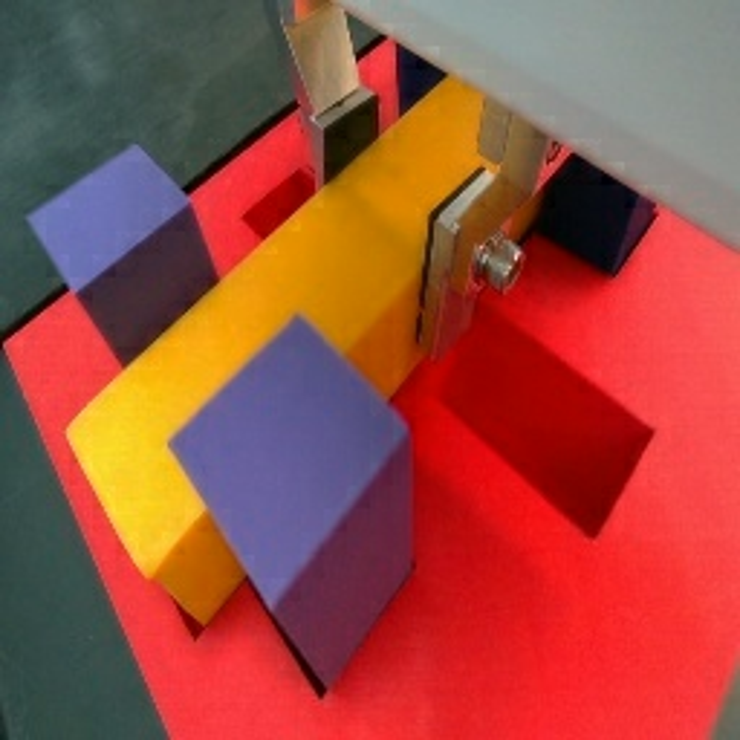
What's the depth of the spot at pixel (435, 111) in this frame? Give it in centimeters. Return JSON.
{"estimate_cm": 15}
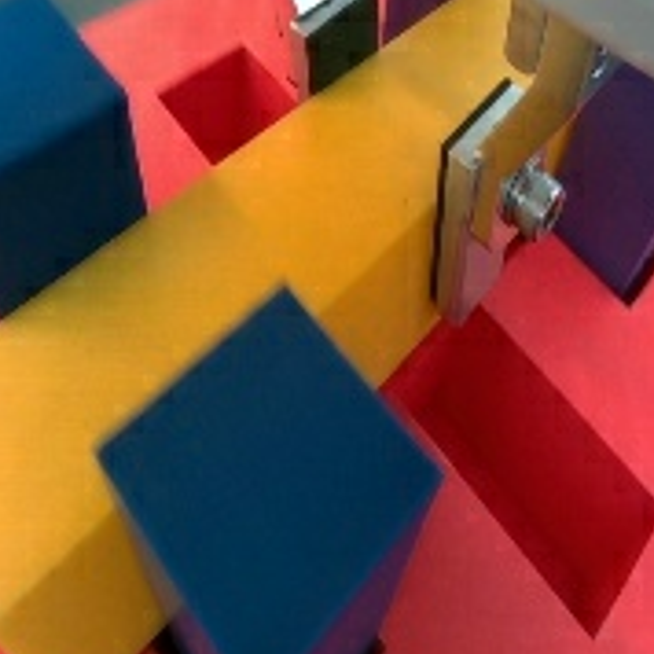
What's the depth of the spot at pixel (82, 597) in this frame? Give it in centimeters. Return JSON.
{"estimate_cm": 9}
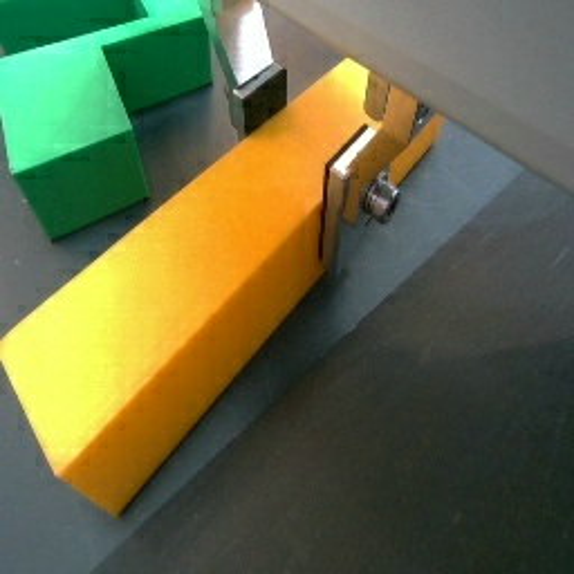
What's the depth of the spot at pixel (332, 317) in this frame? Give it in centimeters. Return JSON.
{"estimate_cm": 14}
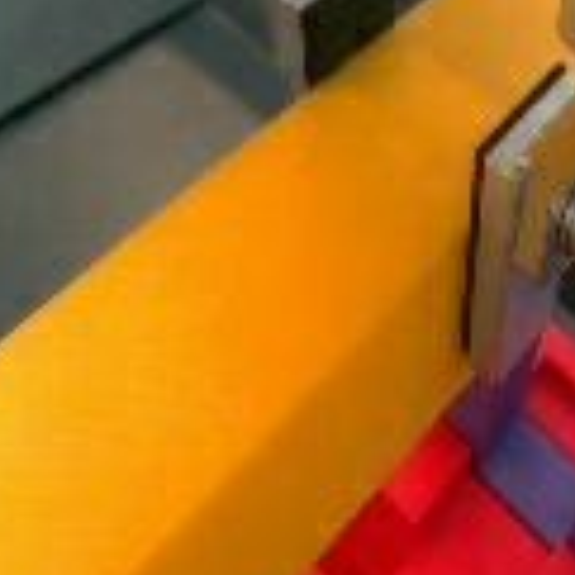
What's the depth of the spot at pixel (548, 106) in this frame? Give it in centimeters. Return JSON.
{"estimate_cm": 11}
